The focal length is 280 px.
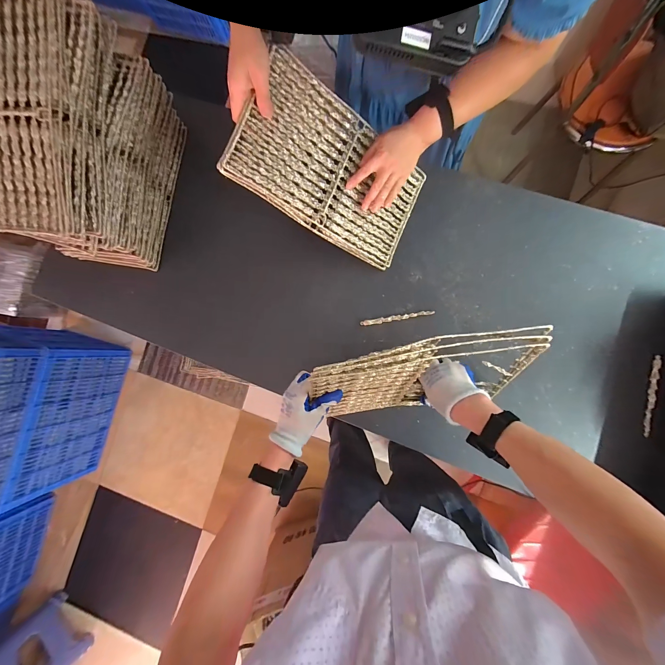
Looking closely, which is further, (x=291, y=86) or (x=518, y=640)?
(x=291, y=86)

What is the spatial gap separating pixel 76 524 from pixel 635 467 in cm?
219.5

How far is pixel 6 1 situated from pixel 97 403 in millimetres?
1381

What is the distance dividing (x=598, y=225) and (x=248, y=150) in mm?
662

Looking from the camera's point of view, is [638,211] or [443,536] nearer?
[443,536]

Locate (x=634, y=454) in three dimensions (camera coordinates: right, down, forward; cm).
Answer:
(57.9, 23.5, 54.2)

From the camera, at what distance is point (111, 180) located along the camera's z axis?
20.89 inches

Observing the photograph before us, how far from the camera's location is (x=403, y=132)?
512 mm

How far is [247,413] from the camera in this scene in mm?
1381

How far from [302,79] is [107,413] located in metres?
1.629

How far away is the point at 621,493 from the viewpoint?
297mm

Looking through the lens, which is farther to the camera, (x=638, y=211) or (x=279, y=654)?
(x=638, y=211)

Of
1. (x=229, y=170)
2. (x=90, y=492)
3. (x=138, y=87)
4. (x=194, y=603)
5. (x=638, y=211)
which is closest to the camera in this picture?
(x=194, y=603)

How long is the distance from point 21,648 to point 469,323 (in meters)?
2.256

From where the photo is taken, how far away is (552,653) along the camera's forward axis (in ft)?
0.652

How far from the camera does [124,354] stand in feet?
4.612

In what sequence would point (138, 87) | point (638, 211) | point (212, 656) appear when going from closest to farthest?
point (212, 656), point (138, 87), point (638, 211)

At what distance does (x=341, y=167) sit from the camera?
0.529 metres

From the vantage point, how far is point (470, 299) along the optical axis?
60.5 cm

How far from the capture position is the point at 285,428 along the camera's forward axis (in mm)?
447

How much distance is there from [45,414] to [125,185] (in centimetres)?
108.3

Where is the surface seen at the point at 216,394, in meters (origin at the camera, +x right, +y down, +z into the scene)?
(-0.564, 0.304, 1.377)

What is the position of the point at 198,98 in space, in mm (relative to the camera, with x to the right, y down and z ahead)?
(-591, -1035, 1249)
